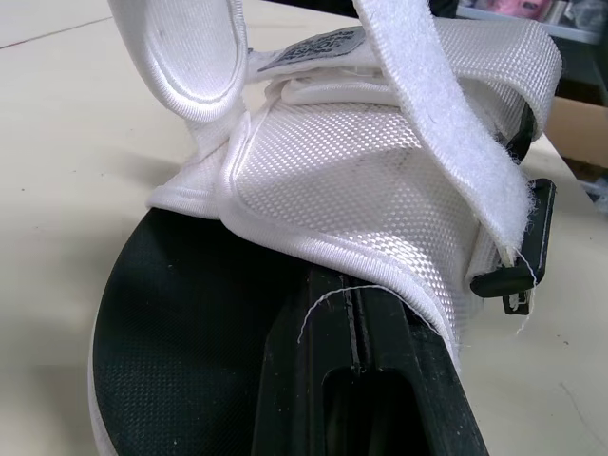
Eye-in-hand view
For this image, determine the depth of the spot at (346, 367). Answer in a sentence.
The camera is separated from the spot at (346, 367) by 57 mm.
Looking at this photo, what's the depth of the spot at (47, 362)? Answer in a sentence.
Along the camera's viewing axis, the spot at (47, 362) is 95 mm out.
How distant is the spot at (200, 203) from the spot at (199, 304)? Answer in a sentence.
As the crow flies, the spot at (199, 304) to the spot at (200, 203) is 27 mm.
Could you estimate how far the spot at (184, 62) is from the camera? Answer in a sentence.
The spot at (184, 62) appears at a camera distance of 91 mm.
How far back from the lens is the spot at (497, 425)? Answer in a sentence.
Along the camera's viewing axis, the spot at (497, 425) is 103 mm out.
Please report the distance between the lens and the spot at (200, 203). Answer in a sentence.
From where the picture was taken, the spot at (200, 203) is about 102 mm away.
